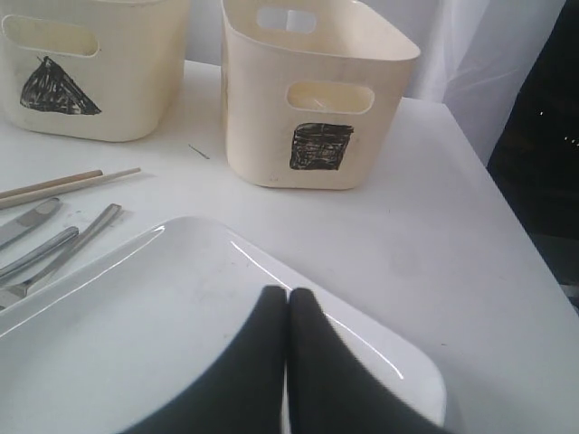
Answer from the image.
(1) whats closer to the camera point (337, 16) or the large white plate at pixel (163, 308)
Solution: The large white plate at pixel (163, 308).
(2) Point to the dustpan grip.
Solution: Not in the image.
